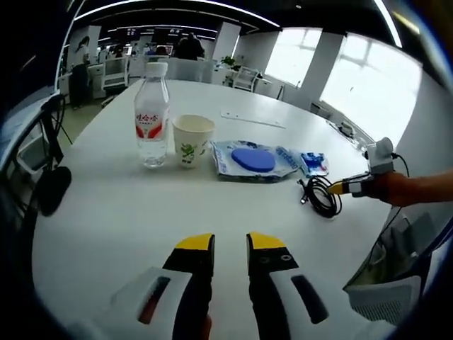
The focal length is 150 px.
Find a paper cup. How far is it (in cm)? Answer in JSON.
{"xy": [186, 145], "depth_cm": 23.0}
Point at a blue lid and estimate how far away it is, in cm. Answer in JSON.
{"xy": [258, 161], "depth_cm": 32.4}
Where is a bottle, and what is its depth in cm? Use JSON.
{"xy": [151, 103], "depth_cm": 16.9}
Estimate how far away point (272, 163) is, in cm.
33.3
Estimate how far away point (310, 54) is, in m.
2.273
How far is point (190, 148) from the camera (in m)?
0.234
